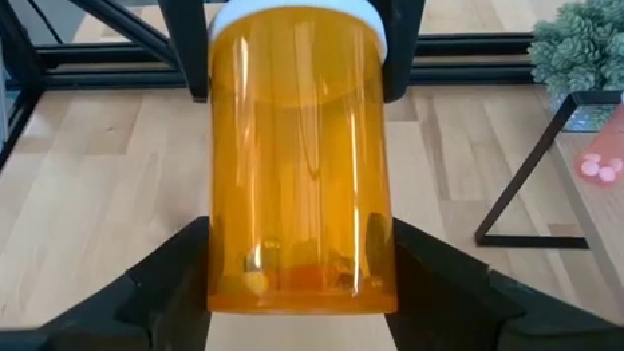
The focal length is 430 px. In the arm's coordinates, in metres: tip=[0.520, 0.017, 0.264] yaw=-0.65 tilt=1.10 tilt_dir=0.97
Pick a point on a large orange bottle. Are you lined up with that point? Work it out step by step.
Large orange bottle: at (301, 216)
Spot straight below the gripper: (302, 233)
Gap right in the image ≈ -0.001 m
Gap up in the image ≈ -0.012 m, ignoring height (the point only appears above the landing spot because of the viewpoint)
Image right, in the arm's axes = (cos(yaw), sin(yaw)) = (cos(-0.65), sin(-0.65)) = (0.796, -0.605)
Image up, in the arm's axes = (-sin(yaw), cos(yaw)) = (0.605, 0.796)
Move = gap right · image right + gap up · image up = -0.001 · (0.796, -0.605) + (-0.012) · (0.605, 0.796) = (-0.008, -0.009) m
New position = tip + move = (0.520, 0.017) + (-0.008, -0.009) = (0.512, 0.008) m
Distance to move = √((-0.008)² + (-0.009)²) = 0.012 m
Lined up (within 0.02 m)? 0.012 < 0.02, so yes
